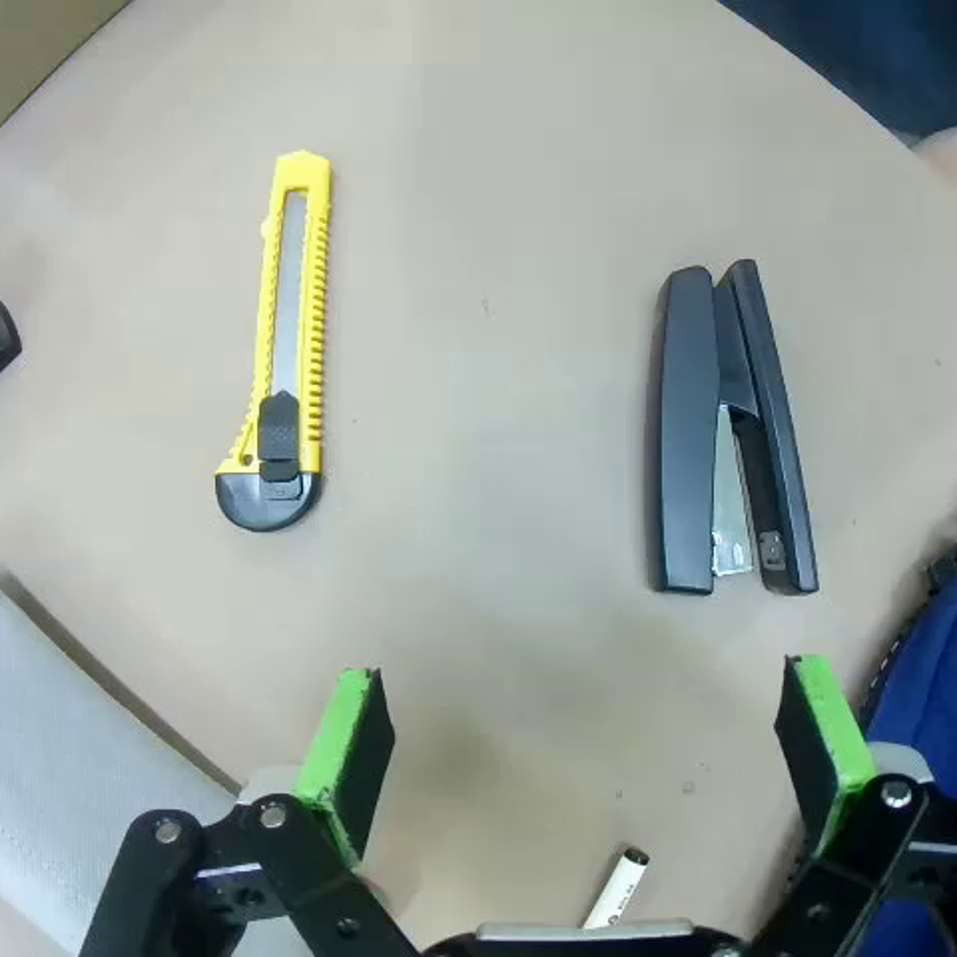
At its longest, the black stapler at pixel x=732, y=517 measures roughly 10.3 centimetres.
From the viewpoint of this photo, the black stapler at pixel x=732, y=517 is 24.0 centimetres away.
